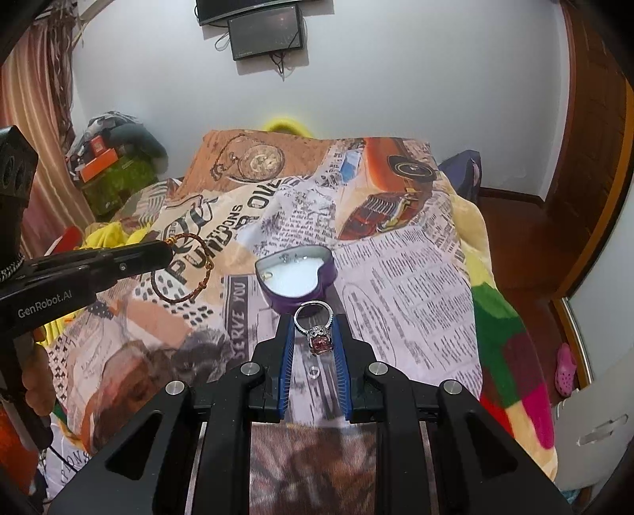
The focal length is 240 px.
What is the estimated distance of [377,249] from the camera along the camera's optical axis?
34.5 cm

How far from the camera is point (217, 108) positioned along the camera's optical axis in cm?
123.7

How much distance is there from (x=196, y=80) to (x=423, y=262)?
1618mm

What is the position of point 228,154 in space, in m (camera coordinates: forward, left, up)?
(0.642, 0.238, 0.317)

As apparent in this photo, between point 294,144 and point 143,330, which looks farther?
point 294,144

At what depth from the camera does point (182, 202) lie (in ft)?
1.983

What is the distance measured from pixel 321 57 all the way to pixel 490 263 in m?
1.298

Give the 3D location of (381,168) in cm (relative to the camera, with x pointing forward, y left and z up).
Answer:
(63.2, -20.1, 26.3)

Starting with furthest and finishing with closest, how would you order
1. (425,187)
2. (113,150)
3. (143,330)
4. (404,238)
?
(113,150), (425,187), (404,238), (143,330)

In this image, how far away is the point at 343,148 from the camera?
76.1 centimetres

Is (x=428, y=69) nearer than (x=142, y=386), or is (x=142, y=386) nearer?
(x=142, y=386)

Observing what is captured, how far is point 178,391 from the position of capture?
0.063m

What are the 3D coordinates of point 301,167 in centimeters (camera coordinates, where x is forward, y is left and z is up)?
(61.9, 2.2, 25.2)

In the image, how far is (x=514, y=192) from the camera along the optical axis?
136.4 centimetres

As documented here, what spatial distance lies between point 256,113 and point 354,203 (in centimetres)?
122.7

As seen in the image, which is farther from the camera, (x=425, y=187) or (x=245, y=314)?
(x=425, y=187)

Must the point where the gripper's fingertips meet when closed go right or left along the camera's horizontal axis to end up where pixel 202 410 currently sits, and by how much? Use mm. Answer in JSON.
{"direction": "left", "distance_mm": 35}

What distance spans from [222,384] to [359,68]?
1.485 m

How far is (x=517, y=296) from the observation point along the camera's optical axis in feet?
2.824

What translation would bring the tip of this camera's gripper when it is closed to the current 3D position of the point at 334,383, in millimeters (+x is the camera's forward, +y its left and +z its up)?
(75, -21, -75)

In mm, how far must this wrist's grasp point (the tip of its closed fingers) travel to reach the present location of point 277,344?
37

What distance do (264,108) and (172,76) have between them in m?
0.705

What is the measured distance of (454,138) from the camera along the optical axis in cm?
120.5

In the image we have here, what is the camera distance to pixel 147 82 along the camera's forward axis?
3.422ft

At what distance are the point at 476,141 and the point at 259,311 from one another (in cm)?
168.6

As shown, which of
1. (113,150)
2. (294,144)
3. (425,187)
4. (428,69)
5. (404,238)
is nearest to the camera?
(404,238)

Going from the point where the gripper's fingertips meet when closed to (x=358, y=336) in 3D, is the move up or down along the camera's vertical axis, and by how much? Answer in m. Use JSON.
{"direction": "down", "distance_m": 0.040}
